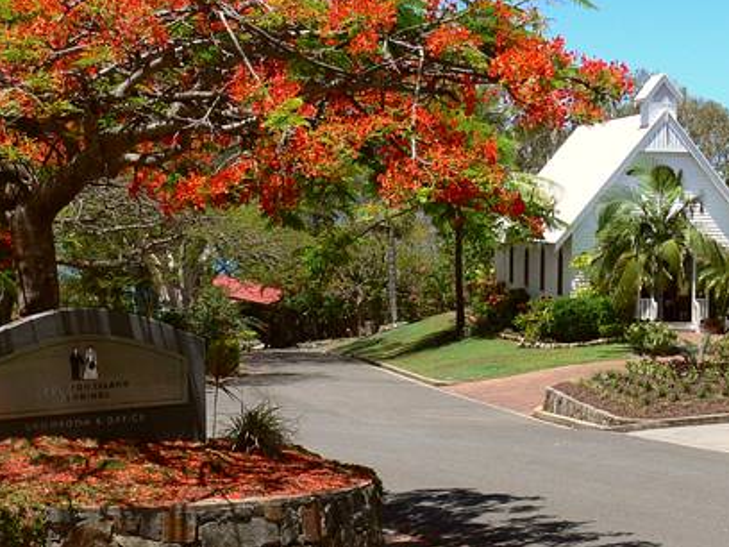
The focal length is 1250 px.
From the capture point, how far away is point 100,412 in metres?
11.4

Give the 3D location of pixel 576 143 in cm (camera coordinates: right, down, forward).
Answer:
(815, -499, 4828)

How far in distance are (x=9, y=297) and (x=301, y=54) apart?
1565 centimetres

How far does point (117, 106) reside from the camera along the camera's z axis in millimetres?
11343

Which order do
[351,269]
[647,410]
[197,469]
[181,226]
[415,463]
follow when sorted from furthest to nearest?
[351,269], [181,226], [647,410], [415,463], [197,469]

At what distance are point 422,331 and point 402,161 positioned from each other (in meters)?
38.8

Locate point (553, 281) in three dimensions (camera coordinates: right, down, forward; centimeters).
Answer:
(668, 28, 4447)

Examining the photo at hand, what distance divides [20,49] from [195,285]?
31663 mm

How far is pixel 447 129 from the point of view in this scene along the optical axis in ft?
36.5

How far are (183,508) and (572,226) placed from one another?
115 ft

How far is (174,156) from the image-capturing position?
12.2 m

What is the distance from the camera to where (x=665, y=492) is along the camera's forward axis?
15.1m

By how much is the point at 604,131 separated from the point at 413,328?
1135 cm

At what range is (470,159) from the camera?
10485 mm

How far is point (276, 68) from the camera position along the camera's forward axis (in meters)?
11.6

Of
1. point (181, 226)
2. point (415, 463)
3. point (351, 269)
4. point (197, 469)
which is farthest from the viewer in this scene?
point (351, 269)

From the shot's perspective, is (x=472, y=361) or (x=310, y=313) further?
(x=310, y=313)

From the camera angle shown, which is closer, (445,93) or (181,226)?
(445,93)

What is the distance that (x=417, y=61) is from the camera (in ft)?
36.2

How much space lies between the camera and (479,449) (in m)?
19.9

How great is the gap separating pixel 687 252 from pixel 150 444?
30.6m

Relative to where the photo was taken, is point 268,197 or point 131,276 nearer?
point 268,197

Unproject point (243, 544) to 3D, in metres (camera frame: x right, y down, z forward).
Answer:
(-0.87, 1.95, 9.06)
